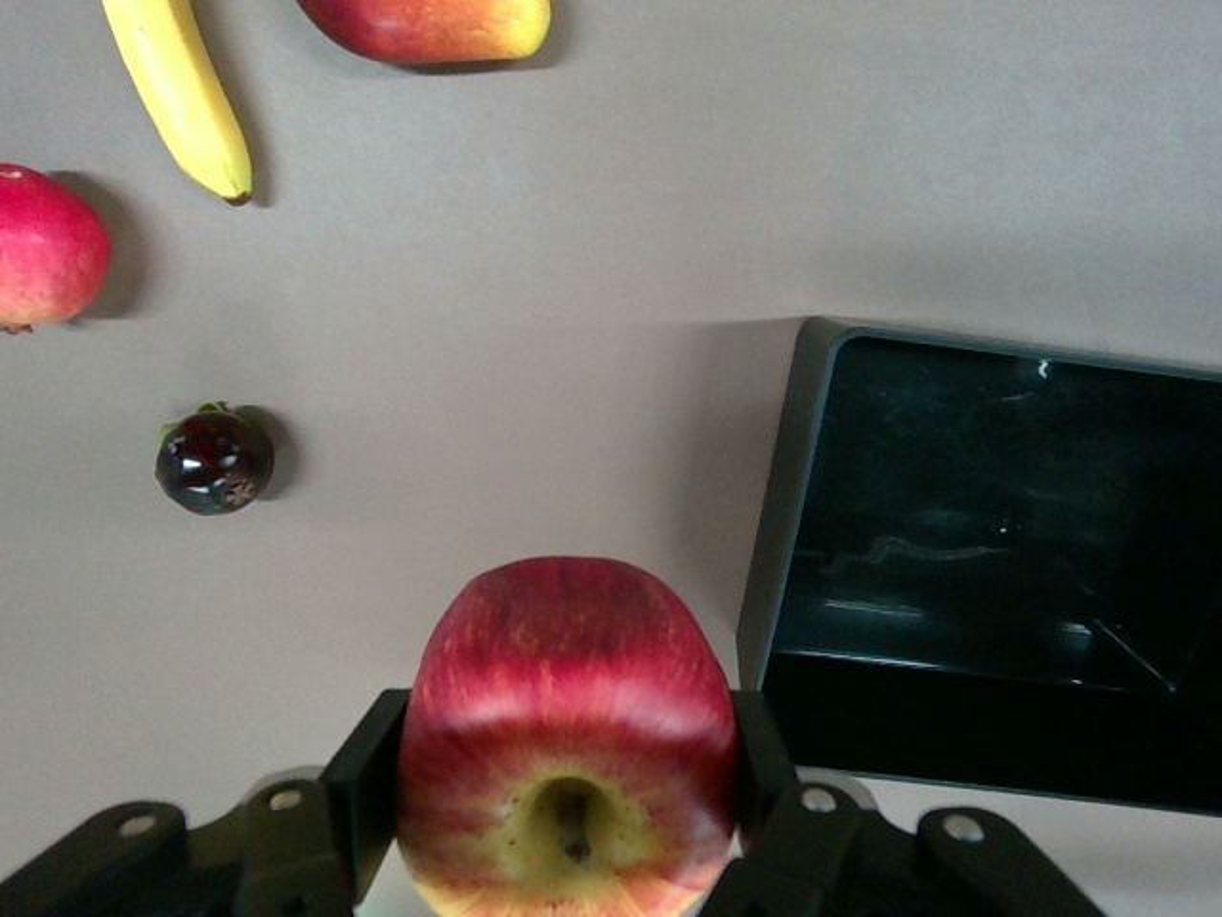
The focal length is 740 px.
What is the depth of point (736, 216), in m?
0.404
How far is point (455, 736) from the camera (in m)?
0.124
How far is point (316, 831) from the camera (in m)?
0.104
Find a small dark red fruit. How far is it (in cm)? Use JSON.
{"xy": [212, 459], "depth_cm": 40.9}
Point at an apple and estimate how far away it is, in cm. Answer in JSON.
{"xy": [568, 747], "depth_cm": 12.3}
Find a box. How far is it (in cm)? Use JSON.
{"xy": [776, 572], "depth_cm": 38.1}
